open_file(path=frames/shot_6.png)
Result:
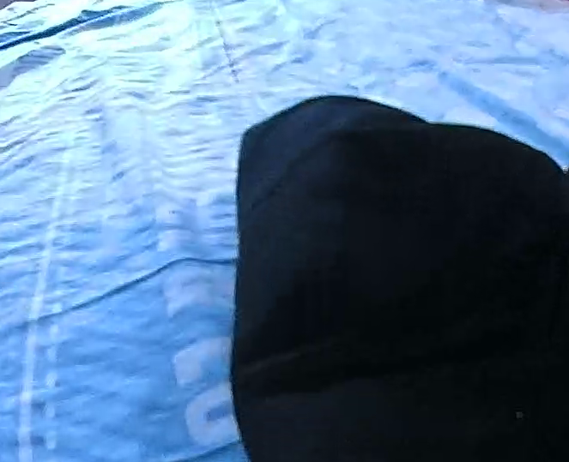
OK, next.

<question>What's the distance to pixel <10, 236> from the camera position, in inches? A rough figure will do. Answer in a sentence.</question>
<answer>The picture puts pixel <10, 236> at a depth of 9 inches.</answer>
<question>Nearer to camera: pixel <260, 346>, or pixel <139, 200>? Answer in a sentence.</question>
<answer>Of pixel <260, 346> and pixel <139, 200>, the one in front from the camera's view is pixel <260, 346>.</answer>
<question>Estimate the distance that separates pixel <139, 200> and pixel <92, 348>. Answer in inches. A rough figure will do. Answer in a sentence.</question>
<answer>Pixel <139, 200> and pixel <92, 348> are 4 inches apart.</answer>
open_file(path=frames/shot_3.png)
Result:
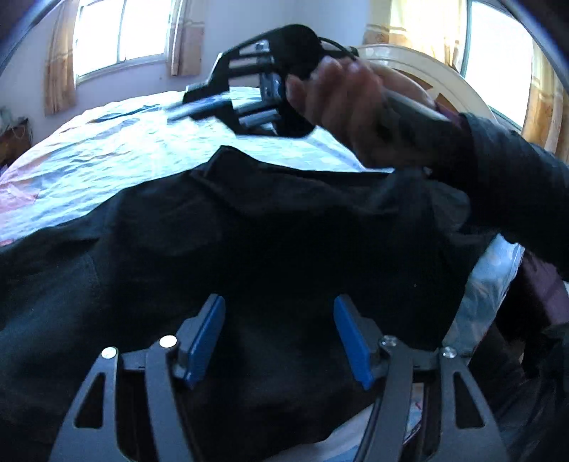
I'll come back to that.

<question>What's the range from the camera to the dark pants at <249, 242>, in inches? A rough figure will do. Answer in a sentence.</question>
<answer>Looking through the camera, the dark pants at <249, 242> are about 6 inches away.</answer>
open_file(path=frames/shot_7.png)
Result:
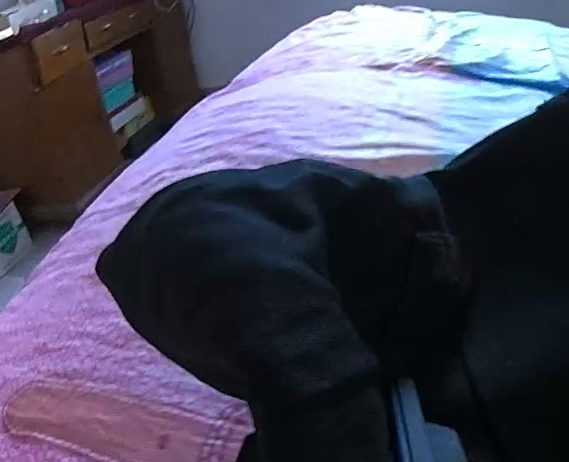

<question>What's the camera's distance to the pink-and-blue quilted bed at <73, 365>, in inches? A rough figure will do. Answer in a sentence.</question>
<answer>The camera is separated from the pink-and-blue quilted bed at <73, 365> by 9 inches.</answer>
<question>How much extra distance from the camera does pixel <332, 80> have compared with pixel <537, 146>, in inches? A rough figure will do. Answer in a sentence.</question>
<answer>Behind pixel <537, 146>, at a greater camera distance, sits pixel <332, 80>, by 15 inches.</answer>
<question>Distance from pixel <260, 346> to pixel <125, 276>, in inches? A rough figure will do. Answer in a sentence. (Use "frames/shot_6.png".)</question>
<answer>The direct distance between pixel <125, 276> and pixel <260, 346> works out to 3 inches.</answer>
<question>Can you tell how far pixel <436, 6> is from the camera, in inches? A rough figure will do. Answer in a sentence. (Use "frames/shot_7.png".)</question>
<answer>In camera coordinates, pixel <436, 6> has a depth of 74 inches.</answer>
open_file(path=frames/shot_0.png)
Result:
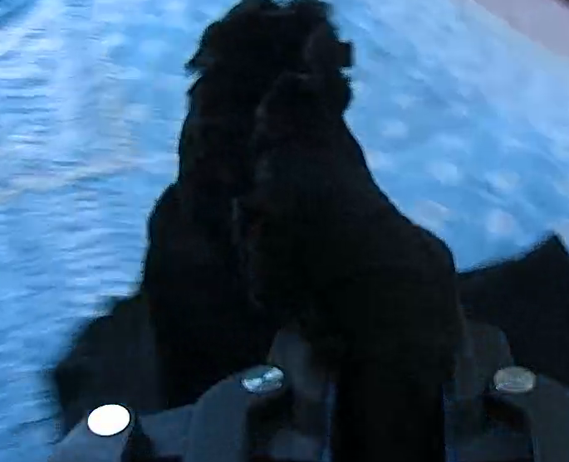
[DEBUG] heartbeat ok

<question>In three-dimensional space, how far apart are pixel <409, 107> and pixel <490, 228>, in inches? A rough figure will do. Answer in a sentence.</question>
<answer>Measured point to point, pixel <409, 107> and pixel <490, 228> are 7 inches apart.</answer>
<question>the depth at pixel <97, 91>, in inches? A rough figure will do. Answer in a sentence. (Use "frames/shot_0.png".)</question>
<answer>Measured from the camera, pixel <97, 91> is 19 inches away.</answer>
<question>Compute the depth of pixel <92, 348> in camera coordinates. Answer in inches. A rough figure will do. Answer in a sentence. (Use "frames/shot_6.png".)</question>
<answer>Pixel <92, 348> lies at roughly 7 inches from the camera.</answer>
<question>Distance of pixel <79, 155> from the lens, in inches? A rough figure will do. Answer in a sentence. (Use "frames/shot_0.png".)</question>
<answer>The picture puts pixel <79, 155> at a depth of 17 inches.</answer>
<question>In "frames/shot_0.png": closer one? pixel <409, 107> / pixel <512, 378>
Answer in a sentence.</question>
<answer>Between pixel <512, 378> and pixel <409, 107>, the nearer to the camera turns out to be pixel <512, 378>.</answer>
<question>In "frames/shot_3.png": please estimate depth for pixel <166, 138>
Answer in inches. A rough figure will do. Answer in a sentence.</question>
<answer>Measured from the camera, pixel <166, 138> is 13 inches away.</answer>
